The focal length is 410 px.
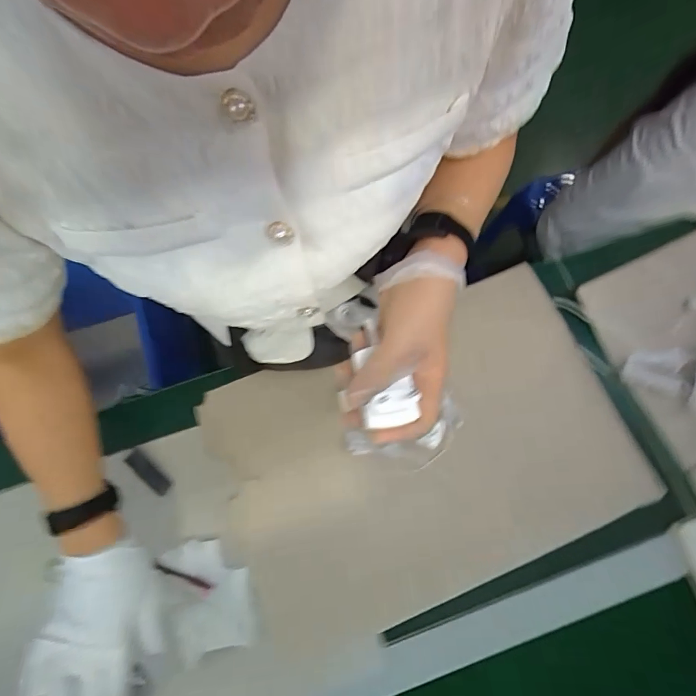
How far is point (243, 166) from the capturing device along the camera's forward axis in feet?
0.747

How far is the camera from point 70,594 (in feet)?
1.223

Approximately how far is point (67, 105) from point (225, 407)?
470mm

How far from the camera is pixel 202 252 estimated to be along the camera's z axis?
26.2 centimetres

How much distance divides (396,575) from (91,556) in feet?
1.320

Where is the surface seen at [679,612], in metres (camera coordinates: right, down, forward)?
(0.453, 0.361, 0.558)

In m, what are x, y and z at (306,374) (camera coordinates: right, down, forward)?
(-0.070, 0.044, 0.686)

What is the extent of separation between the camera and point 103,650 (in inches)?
14.57

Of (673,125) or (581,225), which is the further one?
(581,225)

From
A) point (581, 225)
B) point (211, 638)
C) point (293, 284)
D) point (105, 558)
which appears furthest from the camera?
point (581, 225)

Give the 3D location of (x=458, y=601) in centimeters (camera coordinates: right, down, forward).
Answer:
(14.6, 33.4, 53.9)

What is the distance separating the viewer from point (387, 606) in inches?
22.80

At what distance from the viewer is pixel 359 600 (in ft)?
1.938

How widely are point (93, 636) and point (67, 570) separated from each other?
0.205 feet

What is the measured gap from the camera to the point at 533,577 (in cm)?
52.9

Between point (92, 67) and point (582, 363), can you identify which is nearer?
point (92, 67)

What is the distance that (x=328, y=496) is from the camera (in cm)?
64.8

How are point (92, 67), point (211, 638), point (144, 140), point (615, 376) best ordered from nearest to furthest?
point (92, 67), point (144, 140), point (211, 638), point (615, 376)

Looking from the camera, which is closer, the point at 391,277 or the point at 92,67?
the point at 92,67

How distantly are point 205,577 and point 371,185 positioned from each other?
0.497m

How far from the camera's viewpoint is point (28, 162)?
212mm

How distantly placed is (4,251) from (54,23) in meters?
0.134

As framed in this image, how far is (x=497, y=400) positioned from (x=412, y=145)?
44.9 cm
